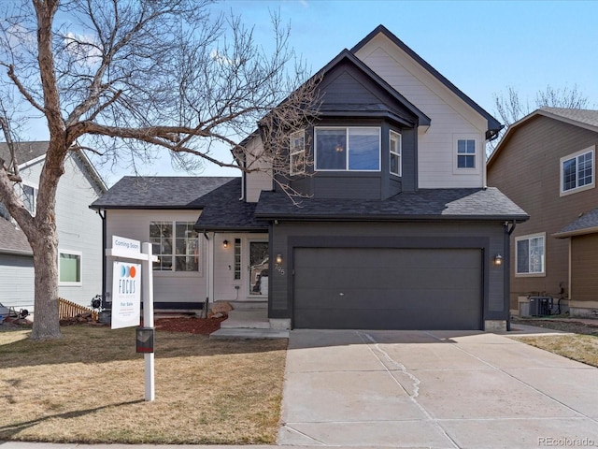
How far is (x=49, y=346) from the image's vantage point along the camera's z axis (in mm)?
9805

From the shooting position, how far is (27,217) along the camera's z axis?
10.6 meters

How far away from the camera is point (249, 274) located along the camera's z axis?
599 inches

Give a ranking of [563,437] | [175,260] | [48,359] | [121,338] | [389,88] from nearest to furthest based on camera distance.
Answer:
[563,437] < [48,359] < [121,338] < [389,88] < [175,260]

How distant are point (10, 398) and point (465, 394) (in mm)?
6115

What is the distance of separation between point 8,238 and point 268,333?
1136cm

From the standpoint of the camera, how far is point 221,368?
26.6ft

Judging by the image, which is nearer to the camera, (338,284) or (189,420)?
(189,420)

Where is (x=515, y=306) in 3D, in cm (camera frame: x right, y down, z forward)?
(955, 361, 2147)

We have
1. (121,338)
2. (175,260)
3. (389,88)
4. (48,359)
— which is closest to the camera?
(48,359)

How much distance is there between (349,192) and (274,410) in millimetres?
7901

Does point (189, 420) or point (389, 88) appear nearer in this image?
point (189, 420)

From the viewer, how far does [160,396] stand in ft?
21.4

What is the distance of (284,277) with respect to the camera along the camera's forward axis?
12219 millimetres

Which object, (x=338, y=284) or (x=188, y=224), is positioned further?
(x=188, y=224)

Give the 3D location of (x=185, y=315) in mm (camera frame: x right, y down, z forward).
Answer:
(-3595, 2885, 15398)

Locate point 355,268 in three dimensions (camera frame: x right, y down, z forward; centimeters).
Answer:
(145, 114, 1251)

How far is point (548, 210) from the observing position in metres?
19.5

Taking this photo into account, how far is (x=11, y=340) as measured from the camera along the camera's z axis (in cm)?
1066

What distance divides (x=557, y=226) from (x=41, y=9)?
18147mm

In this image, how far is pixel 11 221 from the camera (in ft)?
62.6

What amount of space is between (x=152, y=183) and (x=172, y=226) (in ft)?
7.87

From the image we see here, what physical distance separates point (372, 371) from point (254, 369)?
1.95m
